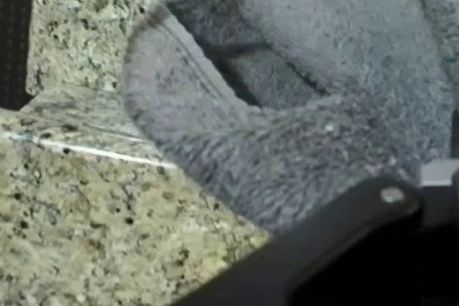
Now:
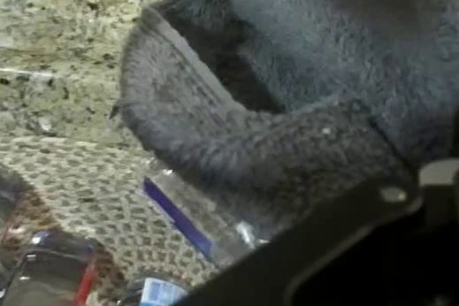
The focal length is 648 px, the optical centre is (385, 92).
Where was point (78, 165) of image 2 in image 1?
out of view
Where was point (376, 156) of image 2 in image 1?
moved
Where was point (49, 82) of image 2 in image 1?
hidden
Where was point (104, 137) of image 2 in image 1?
hidden
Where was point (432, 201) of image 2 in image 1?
on the gripper
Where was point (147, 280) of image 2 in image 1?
out of view
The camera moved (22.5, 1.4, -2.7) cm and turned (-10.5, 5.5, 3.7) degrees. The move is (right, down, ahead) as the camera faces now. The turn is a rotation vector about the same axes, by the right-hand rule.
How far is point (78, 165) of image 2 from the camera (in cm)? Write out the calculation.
Match in image 1: out of view, so can't triangulate
Depth by eye ≈ 58.0 cm
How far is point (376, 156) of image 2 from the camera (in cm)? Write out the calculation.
Match in image 1: it moved, so can't triangulate
Depth by eye ≈ 16.3 cm
